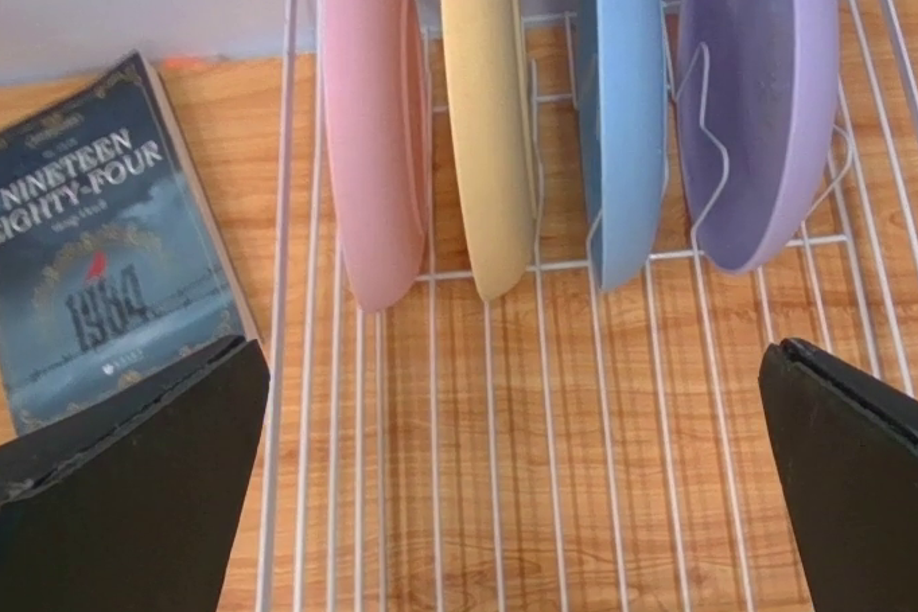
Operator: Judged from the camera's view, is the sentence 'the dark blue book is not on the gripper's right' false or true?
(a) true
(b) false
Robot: (a) true
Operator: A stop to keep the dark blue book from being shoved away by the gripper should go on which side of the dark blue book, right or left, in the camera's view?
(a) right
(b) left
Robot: (b) left
